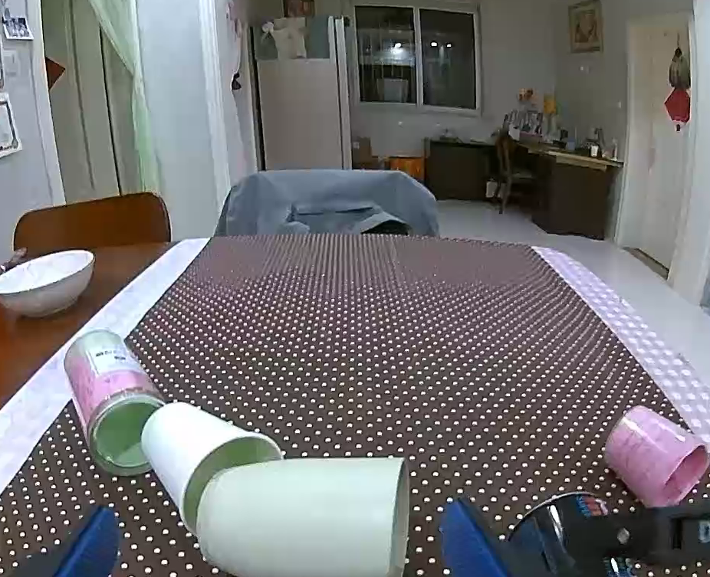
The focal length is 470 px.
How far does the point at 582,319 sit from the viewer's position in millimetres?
573

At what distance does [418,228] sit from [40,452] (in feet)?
3.029

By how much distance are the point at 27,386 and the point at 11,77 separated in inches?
50.08

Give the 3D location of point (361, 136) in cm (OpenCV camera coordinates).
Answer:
(11.4, -168.3, 502.1)

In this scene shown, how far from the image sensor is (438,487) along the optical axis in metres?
0.308

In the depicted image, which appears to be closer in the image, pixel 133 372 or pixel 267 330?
pixel 133 372

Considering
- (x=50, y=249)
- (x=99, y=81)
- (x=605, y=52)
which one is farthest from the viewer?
(x=605, y=52)

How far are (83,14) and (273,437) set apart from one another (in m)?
2.487

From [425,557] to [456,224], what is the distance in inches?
148.14

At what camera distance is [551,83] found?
4.690m

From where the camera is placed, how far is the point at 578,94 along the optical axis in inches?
166.05

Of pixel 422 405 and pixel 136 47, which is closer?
pixel 422 405

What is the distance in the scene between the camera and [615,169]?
3.668 meters

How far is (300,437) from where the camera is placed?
353mm

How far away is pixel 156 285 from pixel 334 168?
3.428 metres

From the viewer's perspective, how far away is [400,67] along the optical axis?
4.786 m

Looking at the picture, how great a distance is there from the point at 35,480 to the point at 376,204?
93.3 cm

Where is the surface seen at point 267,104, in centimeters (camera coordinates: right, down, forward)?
(-66.6, -155.8, 369.3)

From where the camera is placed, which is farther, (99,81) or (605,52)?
(605,52)

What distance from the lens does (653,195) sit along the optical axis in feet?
11.279

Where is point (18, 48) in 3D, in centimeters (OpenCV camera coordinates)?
(-100.9, -85.4, 109.7)

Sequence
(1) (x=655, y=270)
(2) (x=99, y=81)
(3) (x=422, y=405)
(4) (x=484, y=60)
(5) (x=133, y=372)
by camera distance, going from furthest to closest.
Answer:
(4) (x=484, y=60), (1) (x=655, y=270), (2) (x=99, y=81), (3) (x=422, y=405), (5) (x=133, y=372)

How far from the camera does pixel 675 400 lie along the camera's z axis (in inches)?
16.34
